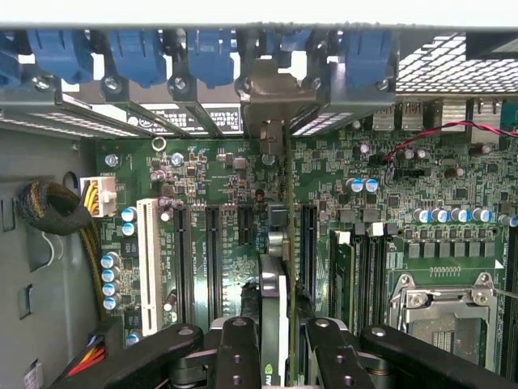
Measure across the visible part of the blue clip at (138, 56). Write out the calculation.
Real size ≈ 1.2 cm
Edge pixels: (114, 62), (161, 51)
Size in pixels = √((161 − 114)² + (62 − 51)²) = 48 px
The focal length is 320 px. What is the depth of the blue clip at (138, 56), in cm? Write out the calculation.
Distance = focal length × real size ÷ size in pixels = 320 × 1.2 ÷ 48 = 8.0 cm
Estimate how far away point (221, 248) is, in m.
0.212
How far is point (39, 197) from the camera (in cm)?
14.6
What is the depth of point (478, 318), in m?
0.220
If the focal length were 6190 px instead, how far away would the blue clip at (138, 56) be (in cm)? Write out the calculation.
Distance = focal length × real size ÷ size in pixels = 6190 × 1.2 ÷ 48 = 154.8 cm
